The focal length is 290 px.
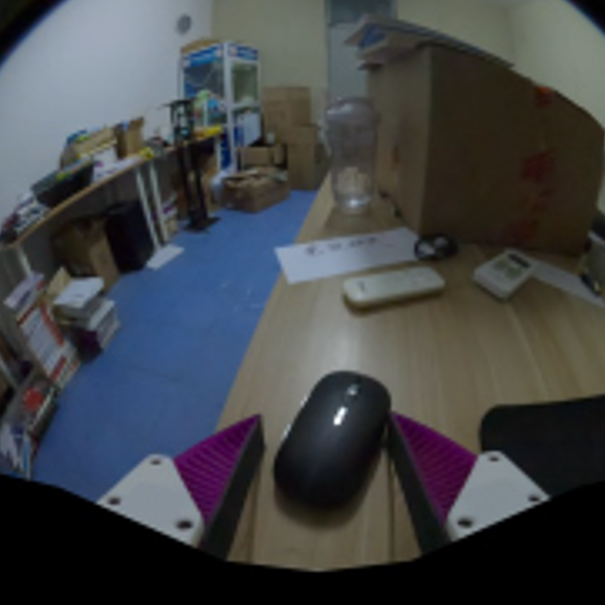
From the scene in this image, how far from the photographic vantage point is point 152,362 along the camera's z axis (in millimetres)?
1194

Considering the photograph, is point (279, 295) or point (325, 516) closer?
point (325, 516)

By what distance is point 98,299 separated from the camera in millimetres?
1237

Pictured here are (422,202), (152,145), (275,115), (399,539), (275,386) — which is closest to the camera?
(399,539)

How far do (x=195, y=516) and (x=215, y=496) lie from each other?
1.6cm

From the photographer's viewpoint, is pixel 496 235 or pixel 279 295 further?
pixel 496 235

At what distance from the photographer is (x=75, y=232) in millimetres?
1428

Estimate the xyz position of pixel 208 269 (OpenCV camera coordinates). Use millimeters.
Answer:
(-600, -214, 1801)

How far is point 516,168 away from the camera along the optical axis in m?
0.313

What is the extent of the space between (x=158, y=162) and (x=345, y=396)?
272.4 cm

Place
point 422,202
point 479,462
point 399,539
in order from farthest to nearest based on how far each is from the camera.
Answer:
point 422,202
point 399,539
point 479,462

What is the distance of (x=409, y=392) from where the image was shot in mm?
215

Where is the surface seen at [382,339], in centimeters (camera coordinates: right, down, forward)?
(7.4, 3.4, 26.4)

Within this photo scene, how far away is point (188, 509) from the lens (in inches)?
2.74

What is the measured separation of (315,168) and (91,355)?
8.940 ft

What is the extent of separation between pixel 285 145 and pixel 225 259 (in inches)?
67.39

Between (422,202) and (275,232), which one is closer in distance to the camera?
(422,202)

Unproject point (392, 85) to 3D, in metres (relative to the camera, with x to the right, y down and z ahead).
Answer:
(0.158, -0.399, 0.403)

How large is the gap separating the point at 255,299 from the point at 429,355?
1.343 metres

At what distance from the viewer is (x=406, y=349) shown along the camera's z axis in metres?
0.252

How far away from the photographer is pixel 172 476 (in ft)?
0.286

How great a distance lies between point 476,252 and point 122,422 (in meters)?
1.266

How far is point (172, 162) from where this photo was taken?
2341mm
